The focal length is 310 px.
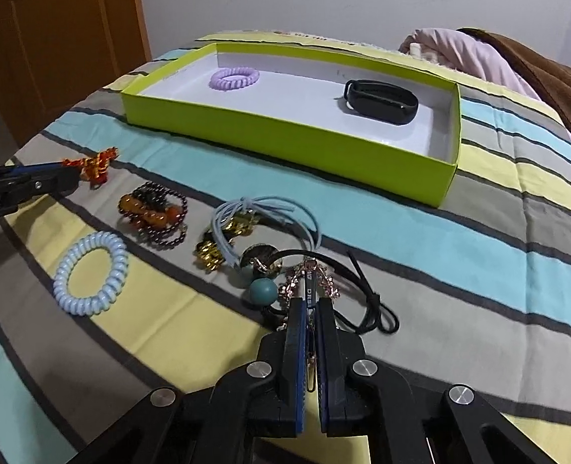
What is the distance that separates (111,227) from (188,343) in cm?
9.8

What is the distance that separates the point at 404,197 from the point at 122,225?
180mm

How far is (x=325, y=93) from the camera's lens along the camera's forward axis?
0.28 meters

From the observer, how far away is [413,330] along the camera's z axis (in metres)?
0.13

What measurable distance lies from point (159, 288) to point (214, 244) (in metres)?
0.04

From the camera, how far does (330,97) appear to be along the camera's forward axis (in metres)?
0.27

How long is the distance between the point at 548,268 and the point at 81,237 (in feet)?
0.99

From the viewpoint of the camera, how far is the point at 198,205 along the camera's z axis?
0.611 feet

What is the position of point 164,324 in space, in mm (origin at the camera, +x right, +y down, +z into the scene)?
(-59, 44, 136)

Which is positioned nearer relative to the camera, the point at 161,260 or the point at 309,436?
the point at 309,436

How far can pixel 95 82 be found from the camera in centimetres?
95.9

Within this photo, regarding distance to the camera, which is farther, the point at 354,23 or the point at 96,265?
the point at 354,23

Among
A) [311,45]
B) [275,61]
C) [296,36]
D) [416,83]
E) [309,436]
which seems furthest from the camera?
[296,36]

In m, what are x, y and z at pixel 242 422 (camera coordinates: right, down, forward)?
(-0.010, 0.041, 0.057)

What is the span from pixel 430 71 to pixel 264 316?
0.37 metres

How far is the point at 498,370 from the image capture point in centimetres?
11.0

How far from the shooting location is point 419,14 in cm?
100.7

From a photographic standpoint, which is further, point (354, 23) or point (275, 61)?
point (354, 23)

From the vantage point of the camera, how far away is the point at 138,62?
0.90m

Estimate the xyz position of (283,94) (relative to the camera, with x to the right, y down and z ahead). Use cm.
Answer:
(-0.4, -13.1, 27.6)

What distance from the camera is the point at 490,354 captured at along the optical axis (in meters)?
0.12

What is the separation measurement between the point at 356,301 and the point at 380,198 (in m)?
0.07

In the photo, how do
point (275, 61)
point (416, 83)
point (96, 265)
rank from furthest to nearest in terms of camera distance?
1. point (275, 61)
2. point (416, 83)
3. point (96, 265)
